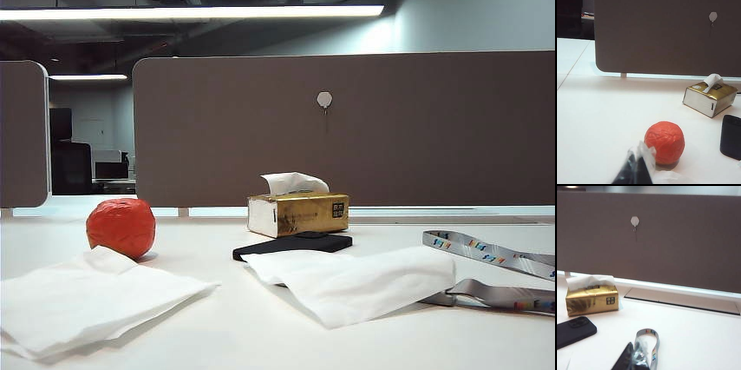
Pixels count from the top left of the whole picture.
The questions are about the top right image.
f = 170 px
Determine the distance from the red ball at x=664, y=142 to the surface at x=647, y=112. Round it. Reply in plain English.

Around 19 centimetres, point to point.

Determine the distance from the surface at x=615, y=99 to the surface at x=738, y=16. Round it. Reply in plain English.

Around 54 centimetres, point to point.

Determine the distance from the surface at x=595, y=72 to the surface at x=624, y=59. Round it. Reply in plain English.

Around 14 centimetres, point to point.

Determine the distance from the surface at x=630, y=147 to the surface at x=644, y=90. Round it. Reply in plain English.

Around 28 centimetres, point to point.

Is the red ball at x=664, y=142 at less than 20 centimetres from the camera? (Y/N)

N.

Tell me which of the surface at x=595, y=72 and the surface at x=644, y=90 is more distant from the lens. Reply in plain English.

I'd go with the surface at x=595, y=72.

